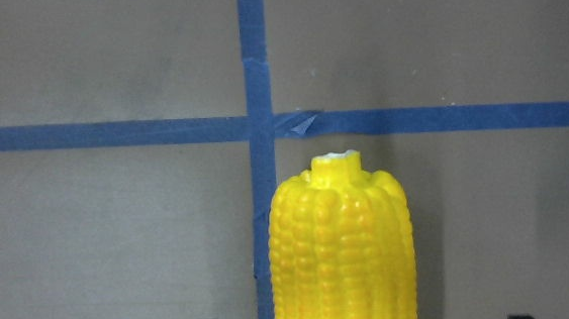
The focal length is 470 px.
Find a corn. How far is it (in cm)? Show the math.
Location: (342, 256)
Edges: (272, 277), (415, 275)
Span in pixels = sqrt((415 - 272)^2 + (277 - 275)^2) = 143 px
Actual span: about 4.9 cm
Depth = focal length * actual span / span in pixels = 470 * 4.9 / 143 = 16.1 cm
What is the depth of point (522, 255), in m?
0.191
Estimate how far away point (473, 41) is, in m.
0.179
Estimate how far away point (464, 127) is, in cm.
18.4
